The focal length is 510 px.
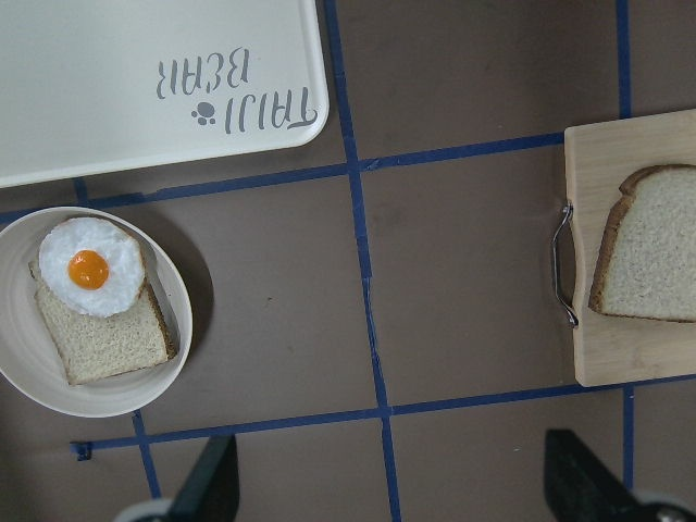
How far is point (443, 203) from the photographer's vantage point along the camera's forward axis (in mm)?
450

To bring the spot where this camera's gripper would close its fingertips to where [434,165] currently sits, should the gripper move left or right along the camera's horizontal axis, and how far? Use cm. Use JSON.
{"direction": "right", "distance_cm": 6.2}

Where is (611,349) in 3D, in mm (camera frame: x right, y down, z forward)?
(240, 81, 463)

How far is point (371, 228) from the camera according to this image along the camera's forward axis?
0.457 metres

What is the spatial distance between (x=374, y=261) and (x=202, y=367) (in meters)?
0.196

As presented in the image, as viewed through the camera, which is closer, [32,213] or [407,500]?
[32,213]

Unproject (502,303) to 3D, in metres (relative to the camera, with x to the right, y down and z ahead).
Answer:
(0.142, 0.040, 0.470)

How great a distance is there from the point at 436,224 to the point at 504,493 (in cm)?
28.7

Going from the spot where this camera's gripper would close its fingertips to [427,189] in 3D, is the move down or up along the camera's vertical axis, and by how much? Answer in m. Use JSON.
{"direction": "up", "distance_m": 0.121}

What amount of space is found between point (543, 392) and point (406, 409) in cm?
13.3

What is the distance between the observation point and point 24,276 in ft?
1.525

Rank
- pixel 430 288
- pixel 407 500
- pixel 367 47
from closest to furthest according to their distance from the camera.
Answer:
pixel 367 47
pixel 430 288
pixel 407 500

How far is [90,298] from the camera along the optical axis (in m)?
0.445

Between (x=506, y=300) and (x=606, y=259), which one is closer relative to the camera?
(x=606, y=259)

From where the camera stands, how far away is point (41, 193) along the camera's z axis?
454 mm

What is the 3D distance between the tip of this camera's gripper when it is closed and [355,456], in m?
0.375

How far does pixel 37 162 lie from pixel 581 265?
49.1 cm

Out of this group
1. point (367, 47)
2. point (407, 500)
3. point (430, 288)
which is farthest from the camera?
point (407, 500)

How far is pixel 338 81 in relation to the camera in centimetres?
42.9

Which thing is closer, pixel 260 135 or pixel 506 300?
pixel 260 135

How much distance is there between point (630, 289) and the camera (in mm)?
443

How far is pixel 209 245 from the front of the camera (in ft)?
1.517

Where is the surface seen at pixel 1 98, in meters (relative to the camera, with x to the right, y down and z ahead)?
(-0.301, -0.141, 0.434)

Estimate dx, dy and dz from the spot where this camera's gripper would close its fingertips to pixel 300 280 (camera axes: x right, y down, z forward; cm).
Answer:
(-5.8, -4.0, 30.8)

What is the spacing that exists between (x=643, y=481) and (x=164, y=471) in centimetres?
48.6

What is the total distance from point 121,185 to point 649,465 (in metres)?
0.577

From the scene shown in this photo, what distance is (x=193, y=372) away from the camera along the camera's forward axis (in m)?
0.491
